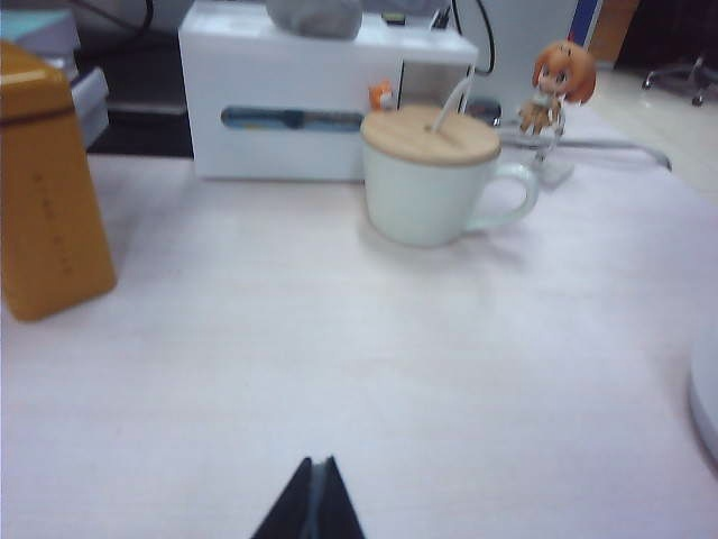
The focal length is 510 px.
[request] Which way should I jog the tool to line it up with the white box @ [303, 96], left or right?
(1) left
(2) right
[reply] (1)
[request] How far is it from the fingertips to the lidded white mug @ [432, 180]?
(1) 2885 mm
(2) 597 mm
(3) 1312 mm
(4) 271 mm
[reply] (4)
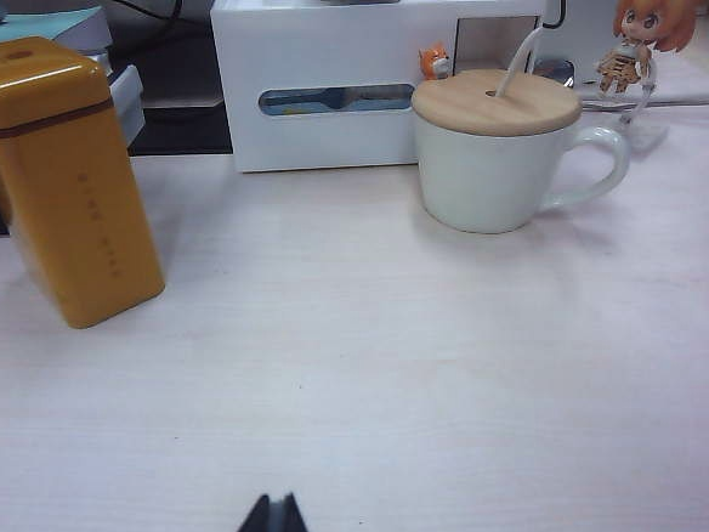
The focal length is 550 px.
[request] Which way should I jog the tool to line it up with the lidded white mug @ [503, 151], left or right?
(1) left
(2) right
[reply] (2)
